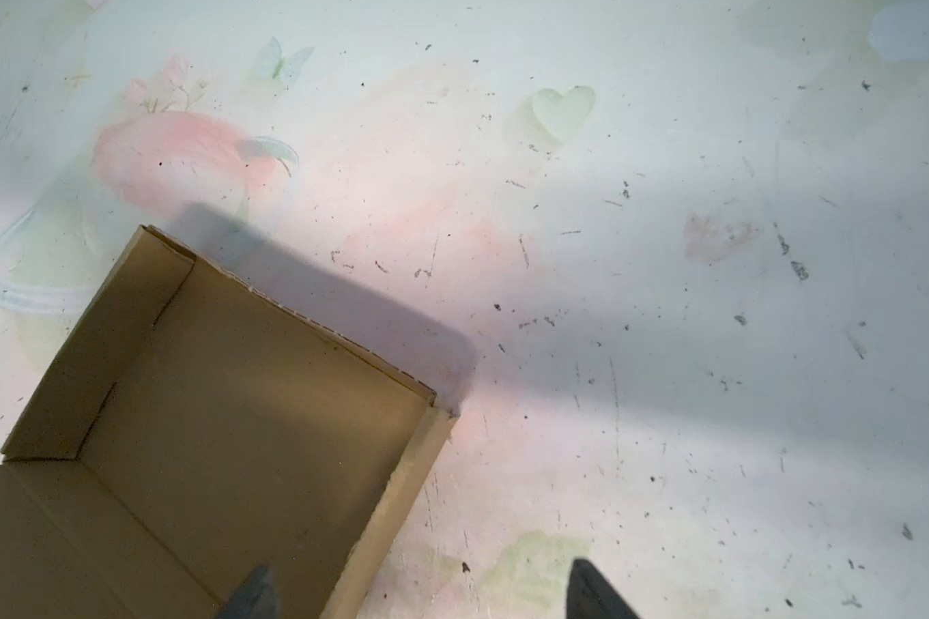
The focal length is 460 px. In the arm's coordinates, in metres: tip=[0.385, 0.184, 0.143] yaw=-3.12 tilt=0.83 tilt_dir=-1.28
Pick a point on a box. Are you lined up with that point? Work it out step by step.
Box: pixel (219, 441)
Spot straight below the gripper: (490, 530)
Gap right in the image ≈ -0.151 m
Gap up in the image ≈ 0.041 m
Image right, in the arm's axes = (cos(yaw), sin(yaw)) = (cos(-3.12), sin(-3.12)) = (-1.000, -0.022)
Image up, in the arm's axes = (-sin(yaw), cos(yaw)) = (0.022, -1.000)
Move = gap right · image right + gap up · image up = -0.151 · (-1.000, -0.022) + 0.041 · (0.022, -1.000) = (0.152, -0.038) m
Goal = tip + move = (0.385, 0.184) + (0.152, -0.038) = (0.537, 0.146) m
Distance to move = √(0.152² + (-0.038)²) = 0.157 m
Lined up (within 0.02 m)? 0.157 ≥ 0.02, so no
